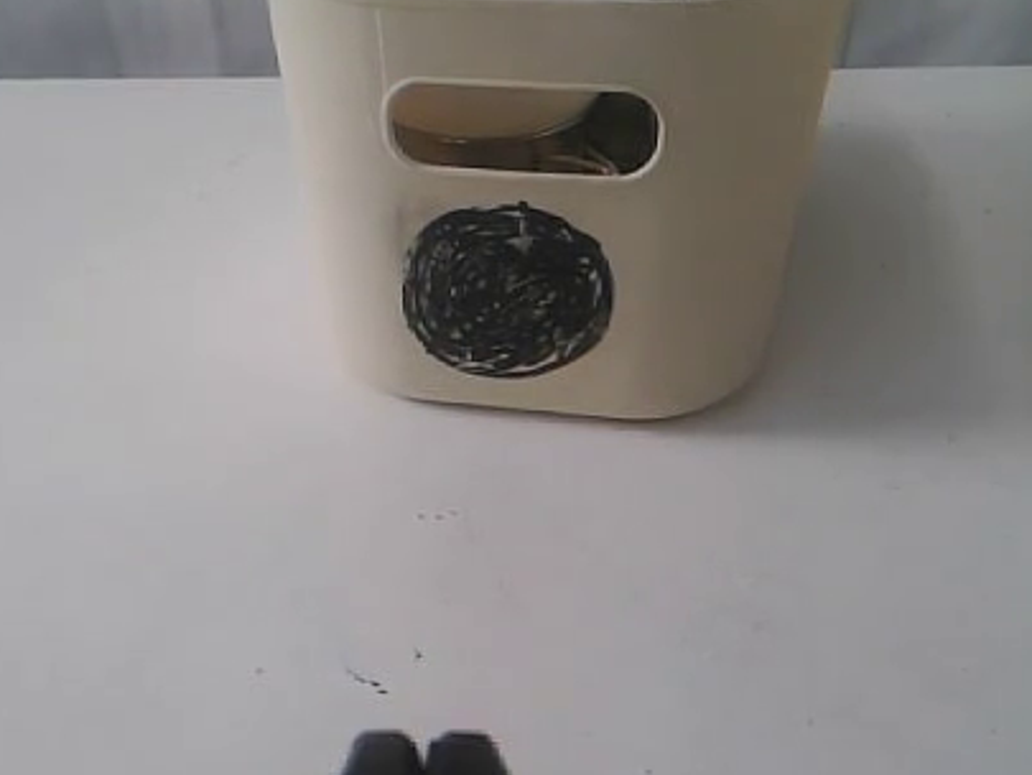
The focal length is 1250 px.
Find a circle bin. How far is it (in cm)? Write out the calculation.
Position in the image: (605, 296)
Edges: (301, 175), (806, 175)
Apparent size = 806 - 301 = 505 px
Real size ~ 15.2 cm
Distance = focal length * real size / apparent size = 1250 * 15.2 / 505 = 37.6 cm
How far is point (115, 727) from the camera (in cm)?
32.6
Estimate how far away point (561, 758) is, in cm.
31.2
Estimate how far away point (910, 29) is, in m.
0.688
